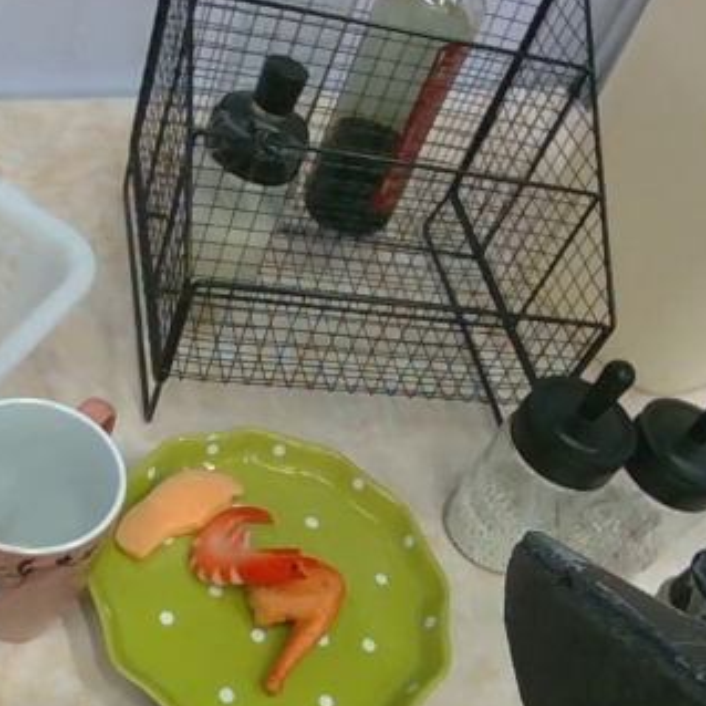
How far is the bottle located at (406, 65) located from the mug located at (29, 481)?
About 332 mm.
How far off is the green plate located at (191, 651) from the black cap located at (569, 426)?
225 mm
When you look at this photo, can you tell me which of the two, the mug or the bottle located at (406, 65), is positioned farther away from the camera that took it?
I think the bottle.
